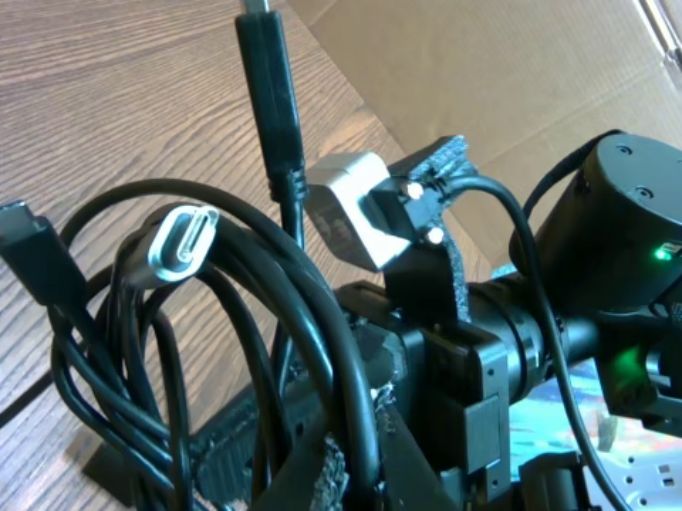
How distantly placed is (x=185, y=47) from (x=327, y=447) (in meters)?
0.570

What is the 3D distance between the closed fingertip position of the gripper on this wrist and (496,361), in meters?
0.074

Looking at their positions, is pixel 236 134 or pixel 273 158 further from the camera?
pixel 236 134

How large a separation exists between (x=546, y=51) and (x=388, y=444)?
79.1cm

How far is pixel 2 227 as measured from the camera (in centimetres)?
10.8

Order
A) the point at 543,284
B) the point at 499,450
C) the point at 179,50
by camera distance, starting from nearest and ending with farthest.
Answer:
the point at 499,450
the point at 543,284
the point at 179,50

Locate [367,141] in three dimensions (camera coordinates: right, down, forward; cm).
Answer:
(4.5, -19.2, 77.6)

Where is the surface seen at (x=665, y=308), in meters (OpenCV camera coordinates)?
(0.144, 0.024, 0.195)

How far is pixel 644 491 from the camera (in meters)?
0.374

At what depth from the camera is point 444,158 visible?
15.8cm

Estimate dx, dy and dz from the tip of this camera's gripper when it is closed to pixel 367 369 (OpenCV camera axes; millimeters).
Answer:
(5, 6, 67)

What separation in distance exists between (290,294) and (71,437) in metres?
0.284

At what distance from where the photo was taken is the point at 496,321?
195mm

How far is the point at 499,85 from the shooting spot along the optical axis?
2.474 ft

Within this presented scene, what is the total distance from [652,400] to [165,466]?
20.1cm

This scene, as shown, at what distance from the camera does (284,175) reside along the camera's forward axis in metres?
0.108

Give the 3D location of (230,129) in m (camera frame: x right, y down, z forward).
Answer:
(-0.125, -0.143, 0.534)

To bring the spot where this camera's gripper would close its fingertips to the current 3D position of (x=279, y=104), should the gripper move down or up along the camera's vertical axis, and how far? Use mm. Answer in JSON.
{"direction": "up", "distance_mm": 67}

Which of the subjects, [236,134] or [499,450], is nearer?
[499,450]

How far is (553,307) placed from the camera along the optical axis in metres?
0.203

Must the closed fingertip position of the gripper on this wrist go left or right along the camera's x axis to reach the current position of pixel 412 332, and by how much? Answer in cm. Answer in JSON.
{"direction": "right", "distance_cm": 2.2}

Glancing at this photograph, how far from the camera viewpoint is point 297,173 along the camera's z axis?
4.27 inches

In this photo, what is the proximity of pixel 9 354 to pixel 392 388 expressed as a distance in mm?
256

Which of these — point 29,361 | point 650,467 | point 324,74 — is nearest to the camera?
point 29,361

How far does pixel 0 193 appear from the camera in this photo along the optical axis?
12.94 inches

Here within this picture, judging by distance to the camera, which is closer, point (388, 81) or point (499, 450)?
point (499, 450)

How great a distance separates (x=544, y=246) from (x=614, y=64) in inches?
26.04
